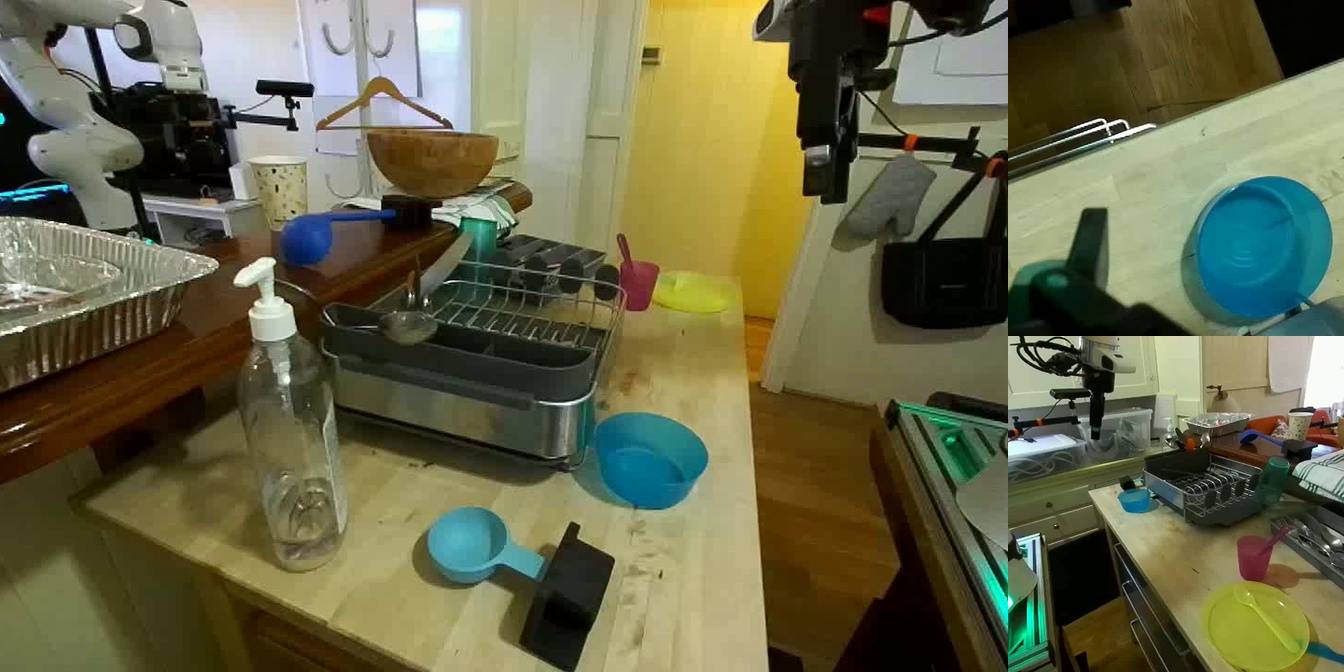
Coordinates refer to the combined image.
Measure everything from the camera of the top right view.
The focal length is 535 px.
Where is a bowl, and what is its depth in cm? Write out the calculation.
Position in the image: (1262, 249)
Edges: (1258, 319), (1265, 177)
Apparent size = √((1265 − 1258)² + (319 − 177)²) = 142 px
Actual size ≈ 11.9 cm
Depth = focal length × actual size ÷ apparent size = 535 × 11.9 ÷ 142 = 44.8 cm
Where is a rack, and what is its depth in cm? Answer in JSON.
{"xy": [1320, 325], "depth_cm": 40.8}
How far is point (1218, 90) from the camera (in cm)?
141.1
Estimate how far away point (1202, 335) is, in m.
0.481
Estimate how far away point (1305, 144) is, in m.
0.478
